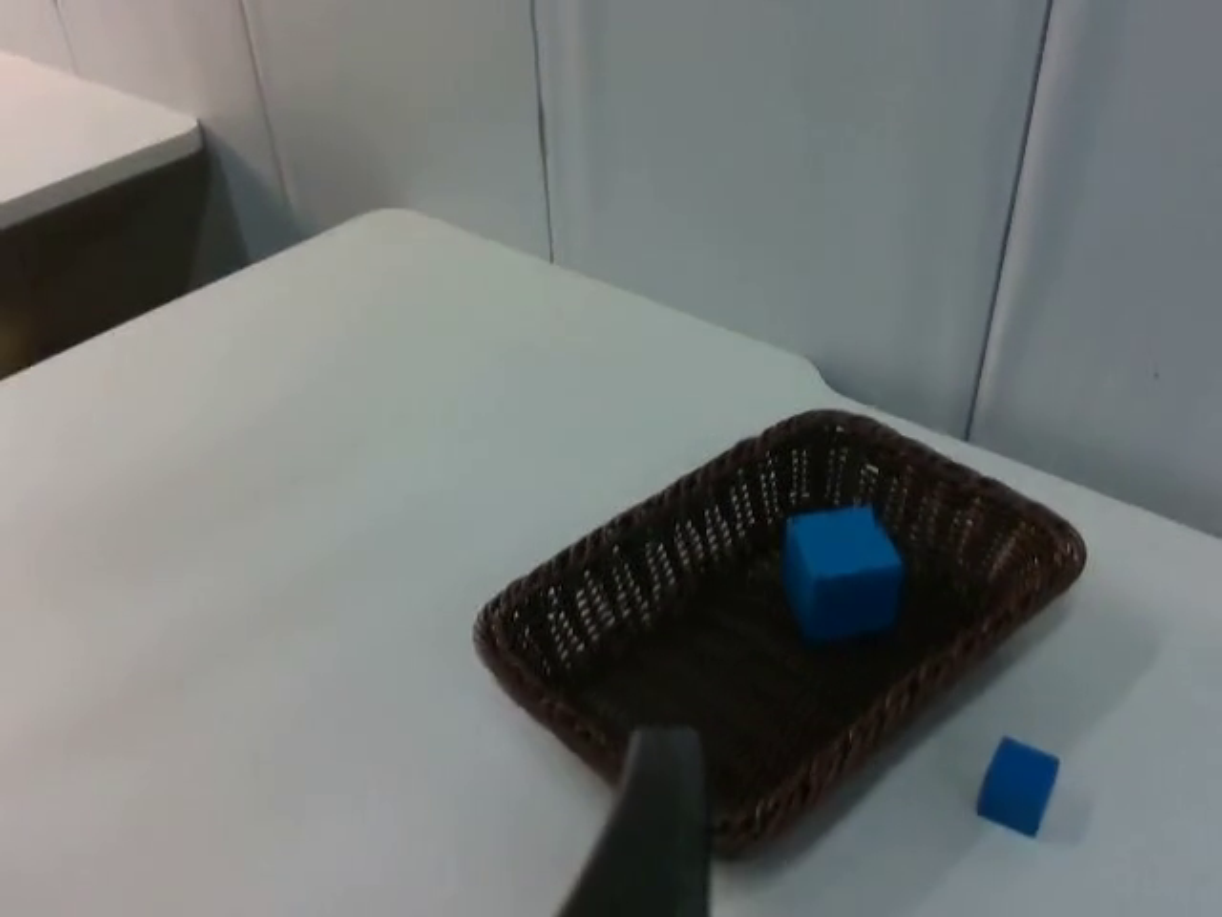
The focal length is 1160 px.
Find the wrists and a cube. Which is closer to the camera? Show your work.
Wrists: pixel (652, 841), depth ≈ 8.9 cm
Cube: pixel (841, 570), depth ≈ 60.6 cm
Compare the depths: 8.9 < 60.6
Closer: wrists
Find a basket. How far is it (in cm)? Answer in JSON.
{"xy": [650, 512], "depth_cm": 64.4}
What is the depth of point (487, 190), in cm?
103.3
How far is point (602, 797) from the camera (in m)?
0.580
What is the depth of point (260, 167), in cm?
125.4
